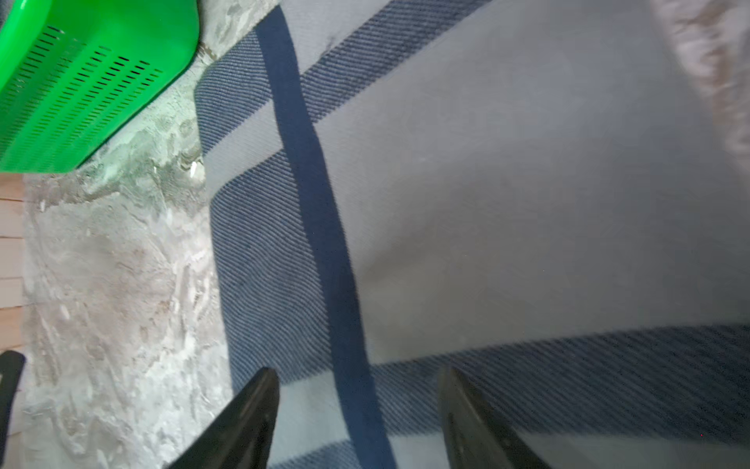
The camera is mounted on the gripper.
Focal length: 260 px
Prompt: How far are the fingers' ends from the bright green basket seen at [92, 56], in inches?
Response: 11.0

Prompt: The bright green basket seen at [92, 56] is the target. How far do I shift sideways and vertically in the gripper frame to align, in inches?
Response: 7.9 left; 4.3 up

